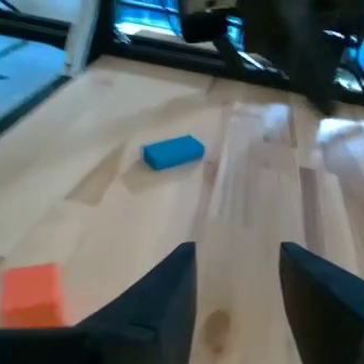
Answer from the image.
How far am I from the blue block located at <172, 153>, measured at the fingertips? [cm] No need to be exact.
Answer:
26
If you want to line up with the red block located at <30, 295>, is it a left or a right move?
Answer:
left
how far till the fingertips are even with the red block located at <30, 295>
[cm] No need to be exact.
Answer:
7
